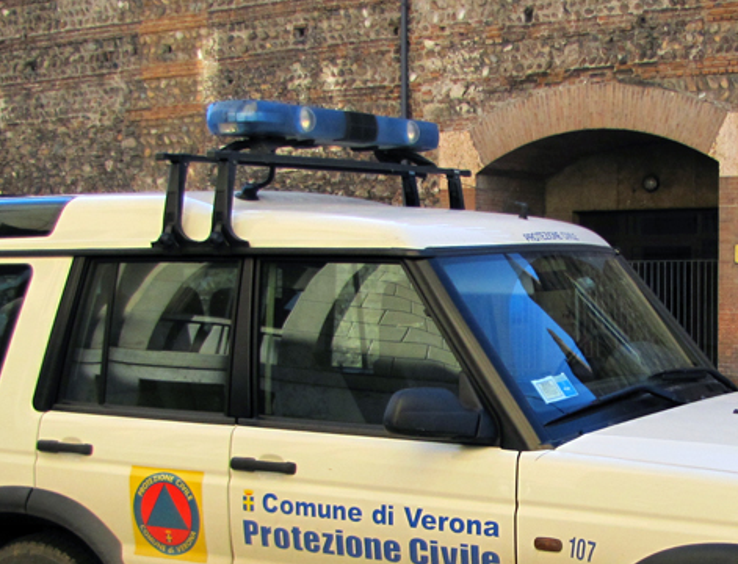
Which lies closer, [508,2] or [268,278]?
[268,278]

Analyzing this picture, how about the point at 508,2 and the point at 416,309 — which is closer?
the point at 416,309

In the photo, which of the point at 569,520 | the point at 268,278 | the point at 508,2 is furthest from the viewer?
the point at 508,2

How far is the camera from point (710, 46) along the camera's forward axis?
20.8 metres

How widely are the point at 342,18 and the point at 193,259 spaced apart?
63.6 ft

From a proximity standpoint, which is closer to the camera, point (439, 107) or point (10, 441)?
point (10, 441)

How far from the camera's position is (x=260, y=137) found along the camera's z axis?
217 inches

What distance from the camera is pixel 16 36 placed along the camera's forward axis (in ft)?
94.5

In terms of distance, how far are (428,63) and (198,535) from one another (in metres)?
18.9

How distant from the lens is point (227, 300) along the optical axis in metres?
5.28

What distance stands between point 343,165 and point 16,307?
140 centimetres

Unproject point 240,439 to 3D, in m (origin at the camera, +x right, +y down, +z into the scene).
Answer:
(-0.45, 0.55, 5.08)

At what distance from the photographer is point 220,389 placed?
17.1 ft

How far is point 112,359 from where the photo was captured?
555 cm

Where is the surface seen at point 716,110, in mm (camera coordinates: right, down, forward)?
(5056, -2509, 20759)

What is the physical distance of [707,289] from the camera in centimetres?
2243

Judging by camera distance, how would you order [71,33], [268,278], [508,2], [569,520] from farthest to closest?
[71,33] > [508,2] > [268,278] > [569,520]

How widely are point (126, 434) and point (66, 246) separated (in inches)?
32.8

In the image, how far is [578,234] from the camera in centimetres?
574

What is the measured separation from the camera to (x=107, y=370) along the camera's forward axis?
5.55m

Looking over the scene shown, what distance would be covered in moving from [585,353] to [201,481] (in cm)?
144

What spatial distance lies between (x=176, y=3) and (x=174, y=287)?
21546 millimetres

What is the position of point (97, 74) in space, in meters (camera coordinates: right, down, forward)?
(-4.90, -3.75, 27.50)
